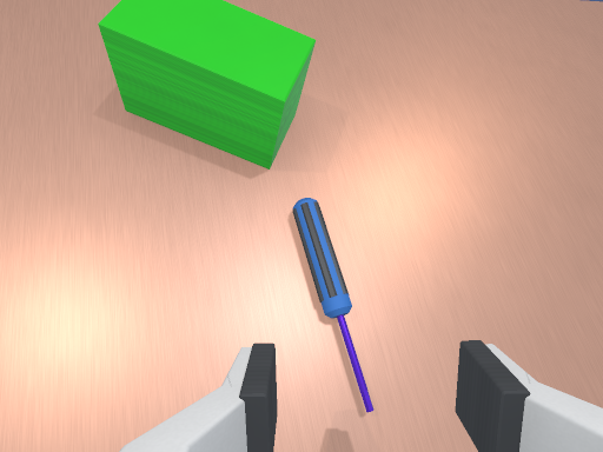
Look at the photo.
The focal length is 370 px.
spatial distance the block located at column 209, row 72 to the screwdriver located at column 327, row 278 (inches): 5.0
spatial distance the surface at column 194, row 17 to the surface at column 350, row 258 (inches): 6.5
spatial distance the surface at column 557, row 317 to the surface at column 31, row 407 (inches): 12.1
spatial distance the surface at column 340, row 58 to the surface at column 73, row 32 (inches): 7.9
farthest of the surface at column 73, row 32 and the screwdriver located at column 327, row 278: surface at column 73, row 32
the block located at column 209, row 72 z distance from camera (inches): 7.6
